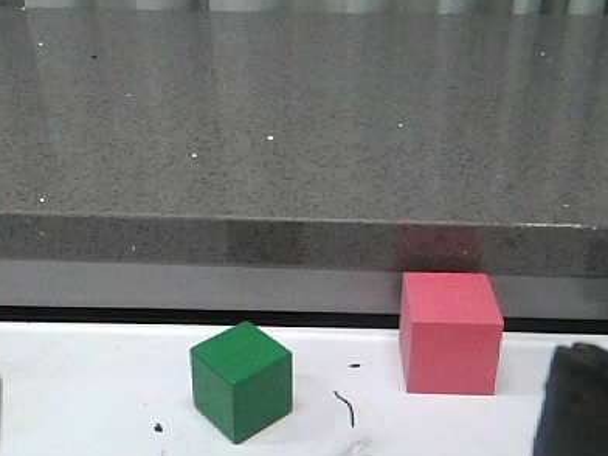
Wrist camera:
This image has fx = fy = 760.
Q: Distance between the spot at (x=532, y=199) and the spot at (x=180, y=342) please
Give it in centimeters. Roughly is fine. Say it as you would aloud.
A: Twenty-nine centimetres
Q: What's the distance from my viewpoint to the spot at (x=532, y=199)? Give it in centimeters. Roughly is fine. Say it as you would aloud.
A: Fifty-eight centimetres
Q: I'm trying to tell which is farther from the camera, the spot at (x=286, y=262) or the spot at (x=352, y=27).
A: The spot at (x=352, y=27)
